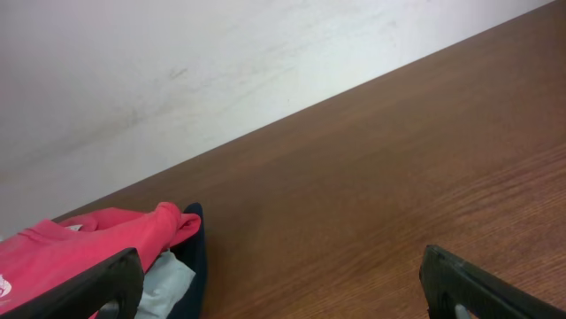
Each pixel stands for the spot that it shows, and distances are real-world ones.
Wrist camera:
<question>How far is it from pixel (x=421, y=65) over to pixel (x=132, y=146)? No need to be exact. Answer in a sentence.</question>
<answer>Taking depth into account, pixel (x=421, y=65) and pixel (x=132, y=146) are 637 mm apart.</answer>
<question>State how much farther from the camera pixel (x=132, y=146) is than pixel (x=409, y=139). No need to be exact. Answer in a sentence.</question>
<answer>The depth of pixel (x=132, y=146) exceeds that of pixel (x=409, y=139) by 180 mm.</answer>
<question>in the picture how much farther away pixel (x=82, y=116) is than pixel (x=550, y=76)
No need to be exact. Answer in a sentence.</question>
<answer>From the camera, pixel (x=82, y=116) is more distant than pixel (x=550, y=76) by 124 mm.</answer>
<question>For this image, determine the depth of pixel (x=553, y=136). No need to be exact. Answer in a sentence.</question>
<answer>The estimated depth of pixel (x=553, y=136) from the camera is 326 mm.</answer>
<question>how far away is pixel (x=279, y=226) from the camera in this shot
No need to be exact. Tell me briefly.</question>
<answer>Pixel (x=279, y=226) appears at a camera distance of 358 mm.</answer>
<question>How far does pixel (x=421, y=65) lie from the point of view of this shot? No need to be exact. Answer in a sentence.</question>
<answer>In this image, the depth of pixel (x=421, y=65) is roughly 615 mm.</answer>
